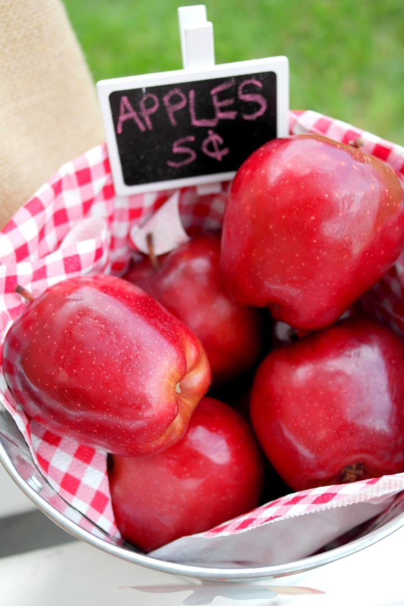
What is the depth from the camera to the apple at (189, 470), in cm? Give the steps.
Edge pixels: (112, 506), (256, 440)
Physical size parallel to the image plane ≈ 7.2 cm
Size in the image = √((256 - 112)² + (506 - 440)²) = 158 px
Focal length ≈ 890 px
Distance from the camera = focal length × physical size / size in the image = 890 × 7.2 / 158 = 40.6 cm
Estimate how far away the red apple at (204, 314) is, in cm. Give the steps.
Edge pixels: (144, 258), (241, 373)
Physical size parallel to the image plane ≈ 7.1 cm
Size in the image = √((241 - 144)² + (373 - 258)²) = 150 px
Distance from the camera = focal length × physical size / size in the image = 890 × 7.1 / 150 = 42.1 cm
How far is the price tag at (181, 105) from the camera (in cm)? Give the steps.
Edge pixels: (97, 93), (288, 93)
Physical size parallel to the image plane ≈ 9.1 cm
Size in the image = 288 - 97 = 191 px
Distance from the camera = focal length × physical size / size in the image = 890 × 9.1 / 191 = 42.4 cm
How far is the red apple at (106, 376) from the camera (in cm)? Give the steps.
Edge pixels: (12, 323), (191, 417)
Physical size parallel to the image plane ≈ 8.4 cm
Size in the image = √((191 - 12)² + (417 - 323)²) = 202 px
Distance from the camera = focal length × physical size / size in the image = 890 × 8.4 / 202 = 37.0 cm
